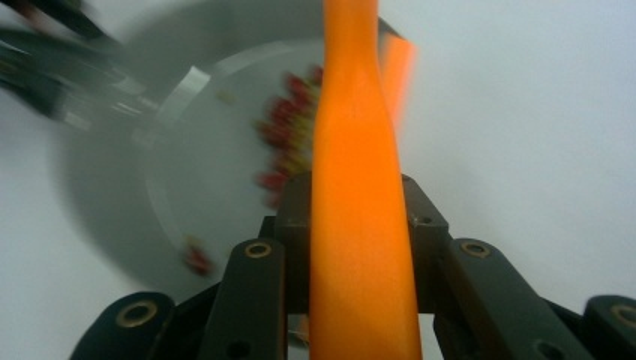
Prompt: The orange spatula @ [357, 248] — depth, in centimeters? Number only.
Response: 7.2

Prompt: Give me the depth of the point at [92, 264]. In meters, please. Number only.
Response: 0.151

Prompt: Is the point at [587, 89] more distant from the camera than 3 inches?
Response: yes

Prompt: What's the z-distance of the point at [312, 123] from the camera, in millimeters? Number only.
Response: 177

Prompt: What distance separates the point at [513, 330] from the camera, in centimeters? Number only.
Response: 4.9

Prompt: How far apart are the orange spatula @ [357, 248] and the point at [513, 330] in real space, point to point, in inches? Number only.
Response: 1.2

